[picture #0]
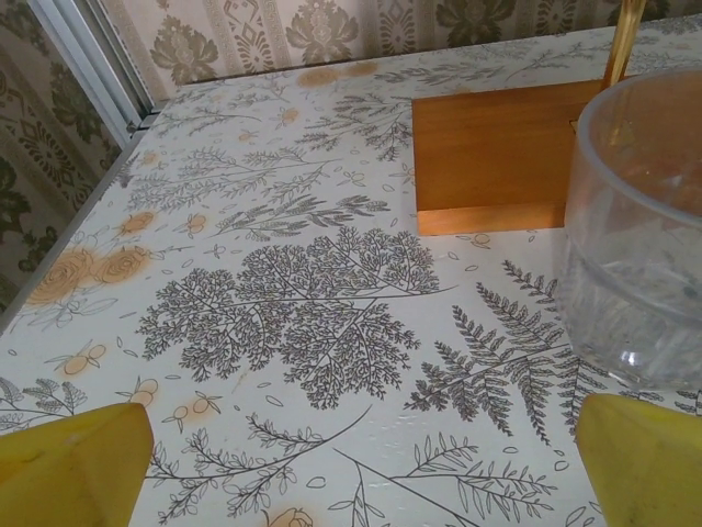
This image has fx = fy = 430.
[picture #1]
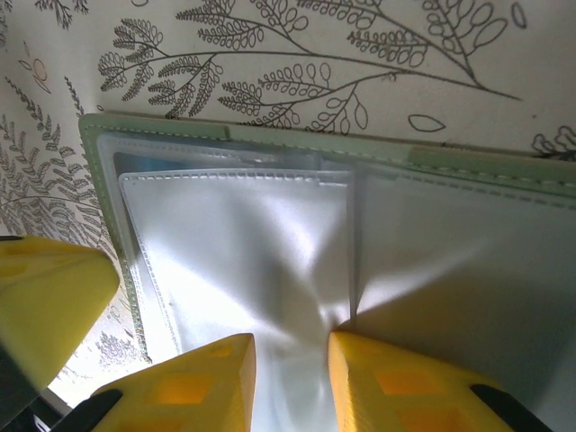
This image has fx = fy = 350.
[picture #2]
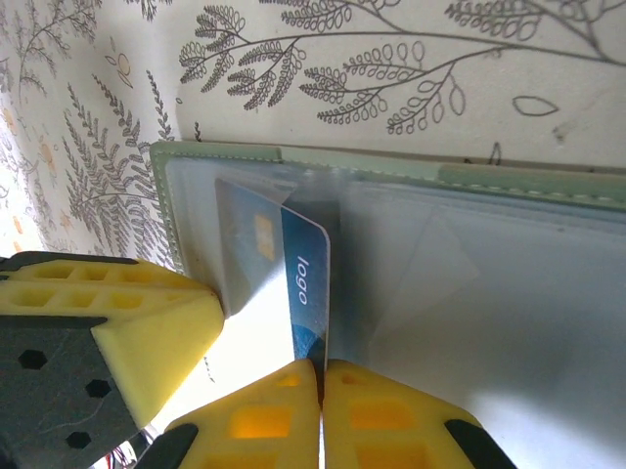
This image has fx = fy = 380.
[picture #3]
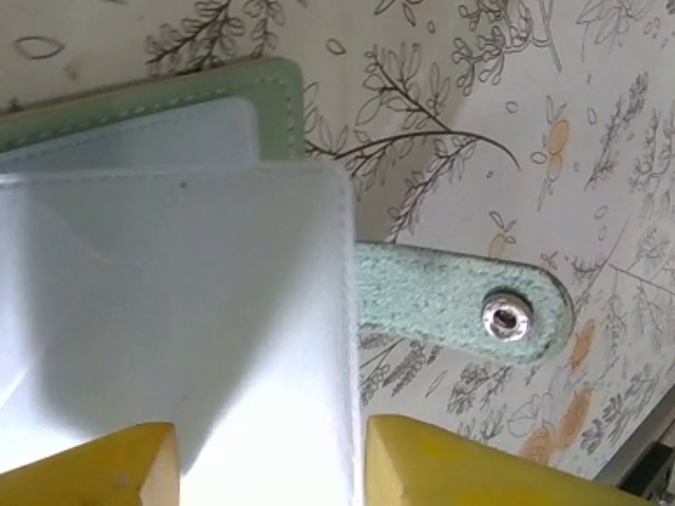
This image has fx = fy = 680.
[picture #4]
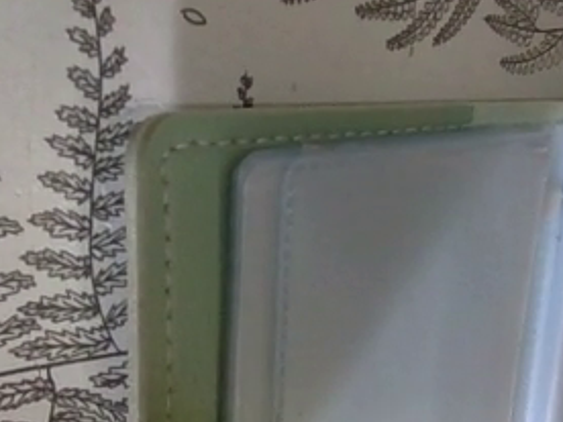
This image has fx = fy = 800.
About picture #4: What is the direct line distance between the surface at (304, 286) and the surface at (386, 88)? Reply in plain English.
Straight-line distance, the surface at (304, 286) to the surface at (386, 88): 32 mm.
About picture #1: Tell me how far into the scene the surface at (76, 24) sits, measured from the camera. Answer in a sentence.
From where the picture was taken, the surface at (76, 24) is about 105 mm away.
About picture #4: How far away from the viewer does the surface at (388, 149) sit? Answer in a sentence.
Seen from the camera, the surface at (388, 149) lies at a depth of 106 mm.
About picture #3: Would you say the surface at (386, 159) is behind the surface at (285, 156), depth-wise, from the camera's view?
Yes.
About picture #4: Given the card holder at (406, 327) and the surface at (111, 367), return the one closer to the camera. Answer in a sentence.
Checking the card holder at (406, 327) against the surface at (111, 367), the one with less depth is the surface at (111, 367).
